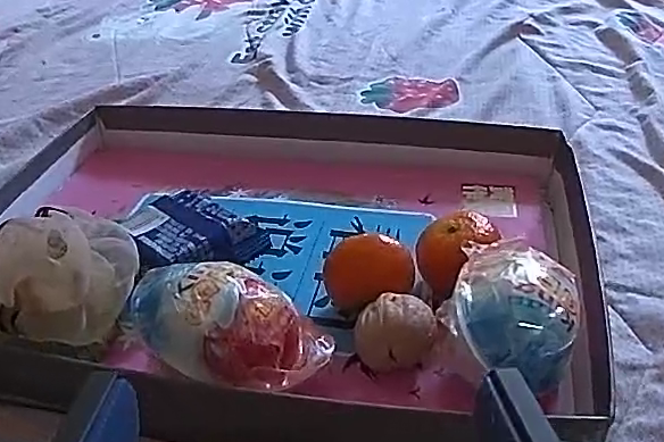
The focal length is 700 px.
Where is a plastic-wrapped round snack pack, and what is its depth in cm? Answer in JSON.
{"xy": [213, 319], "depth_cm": 23.9}
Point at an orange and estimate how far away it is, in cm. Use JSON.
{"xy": [364, 268], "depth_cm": 28.9}
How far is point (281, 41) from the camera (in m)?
0.596
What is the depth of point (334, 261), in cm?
29.5
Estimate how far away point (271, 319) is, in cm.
24.3
